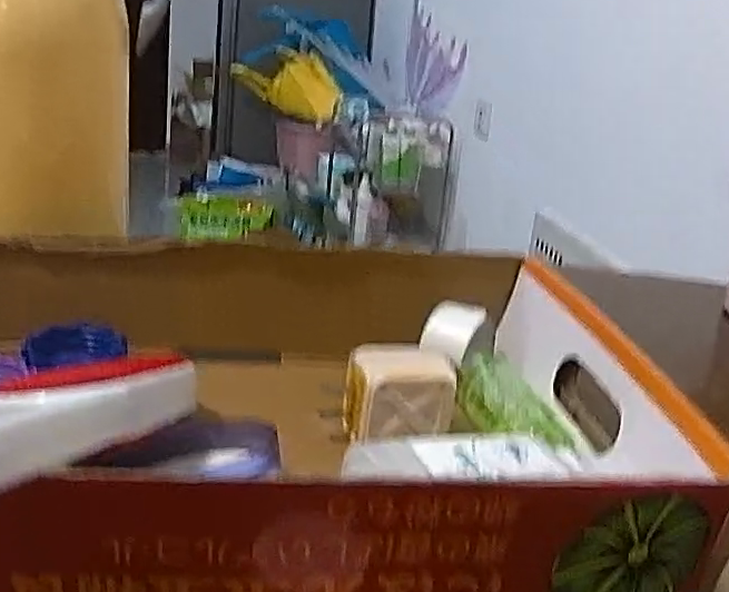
**Question:** Distance from camera to the spot at [485, 82] minus distance to the spot at [679, 95]: what is it?
**Answer:** about 0.8 m

**Question:** How far is the spot at [247, 107] from where the picture was taken?
**Answer:** about 3.0 m

**Question:** At what distance from the camera does the spot at [308, 367] appear?
**Answer:** about 0.5 m

**Question:** What's the depth of the spot at [122, 248] in this frame?
**Answer:** about 0.4 m

